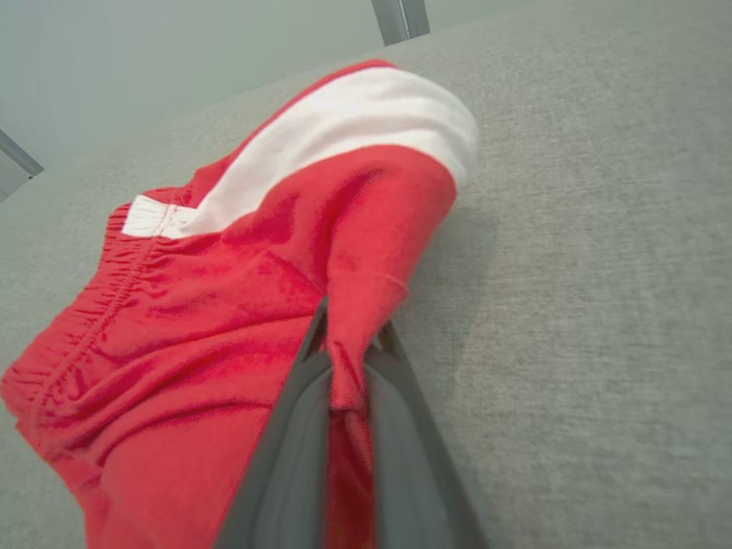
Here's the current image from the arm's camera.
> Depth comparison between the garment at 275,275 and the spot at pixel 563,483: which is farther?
garment at 275,275
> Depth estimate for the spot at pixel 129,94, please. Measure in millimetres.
683
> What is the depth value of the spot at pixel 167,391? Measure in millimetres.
137
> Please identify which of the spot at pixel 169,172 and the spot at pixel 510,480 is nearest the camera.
spot at pixel 510,480
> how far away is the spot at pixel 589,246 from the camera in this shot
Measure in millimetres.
129
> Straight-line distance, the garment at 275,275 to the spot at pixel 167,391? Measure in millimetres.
60
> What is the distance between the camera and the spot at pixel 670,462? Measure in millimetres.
94
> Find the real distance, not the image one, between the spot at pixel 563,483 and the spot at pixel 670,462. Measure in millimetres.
25
